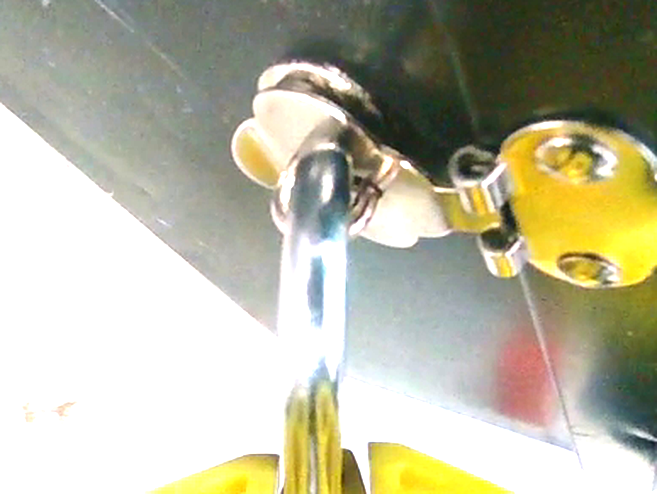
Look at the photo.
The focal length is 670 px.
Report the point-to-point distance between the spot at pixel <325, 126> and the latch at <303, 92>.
~4 mm
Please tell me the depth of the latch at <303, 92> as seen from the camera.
~61 mm
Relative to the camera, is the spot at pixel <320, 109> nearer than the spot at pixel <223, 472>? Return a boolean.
true
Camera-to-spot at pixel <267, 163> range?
~73 mm
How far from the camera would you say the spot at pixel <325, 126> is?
~63 mm
